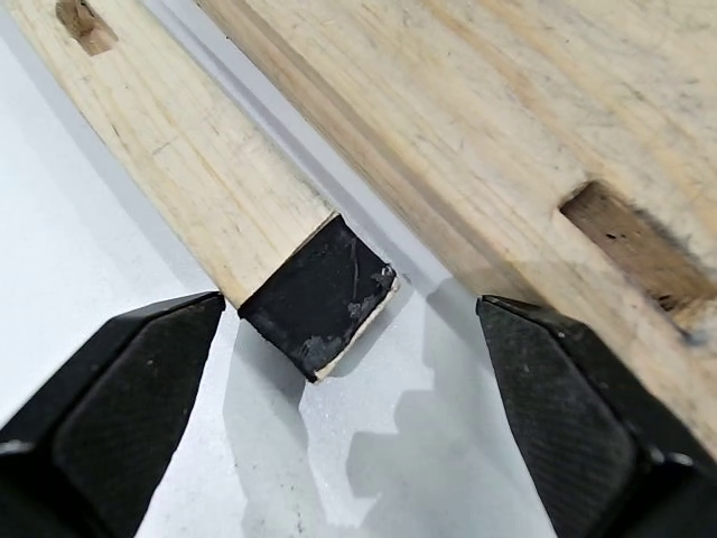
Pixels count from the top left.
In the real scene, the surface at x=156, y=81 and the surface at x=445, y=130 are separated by 0.092 m, point to point.
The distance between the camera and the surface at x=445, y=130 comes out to 0.094 m.
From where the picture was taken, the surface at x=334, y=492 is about 0.102 m away.
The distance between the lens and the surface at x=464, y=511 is 0.100 m.
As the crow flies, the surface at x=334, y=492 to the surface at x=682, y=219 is 0.119 m.
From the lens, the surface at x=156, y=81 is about 0.107 m away.
